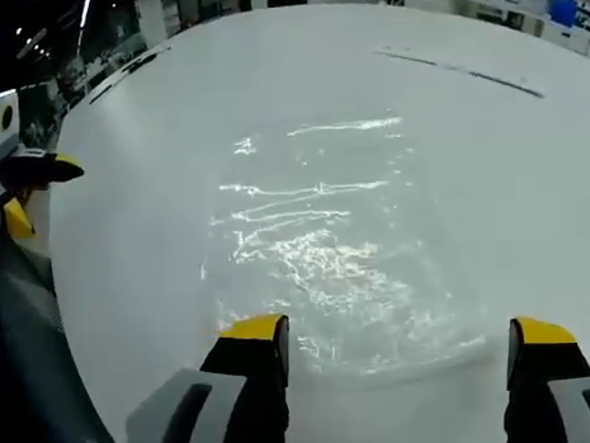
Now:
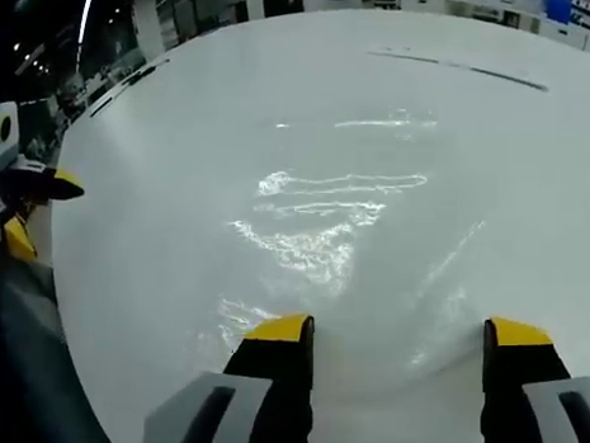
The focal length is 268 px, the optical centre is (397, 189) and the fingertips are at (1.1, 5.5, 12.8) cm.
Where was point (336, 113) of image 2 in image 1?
[335, 111]
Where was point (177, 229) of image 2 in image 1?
[176, 222]
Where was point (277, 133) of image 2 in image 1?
[275, 130]
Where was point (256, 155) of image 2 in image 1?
[254, 150]
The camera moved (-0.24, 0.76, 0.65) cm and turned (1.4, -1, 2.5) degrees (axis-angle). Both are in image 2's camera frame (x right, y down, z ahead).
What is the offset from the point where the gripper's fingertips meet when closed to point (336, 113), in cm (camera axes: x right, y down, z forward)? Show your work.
Same point in image 1: (335, 111)
Lens distortion: small
Without the rotation = (335, 111) rotated by (-1.4, 1, -2.5) degrees = (337, 121)
Disparity in y = 121 - 113 = 8 px, too small to triangulate
Depth by eye ~ 26.2 cm
Right of the camera ~ -6.2 cm
Down from the camera ~ -7.8 cm
Offset = (right, down, depth) - fingertips = (-6.2, -7.8, 26.2) - (1.1, 5.5, 12.8) = (-7.3, -13.3, 13.4) cm
Would closing now pinch that exact spot? no
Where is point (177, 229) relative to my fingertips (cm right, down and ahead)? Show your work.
Same point in image 1: (176, 222)
Lens distortion: too large to triangulate
Depth by eye ~ 15.4 cm
Right of the camera ~ -17.1 cm
Down from the camera ~ 3.1 cm
Offset = (right, down, depth) - fingertips = (-17.1, 3.1, 15.4) - (1.1, 5.5, 12.8) = (-18.2, -2.4, 2.6) cm
Would closing now pinch that exact spot? no
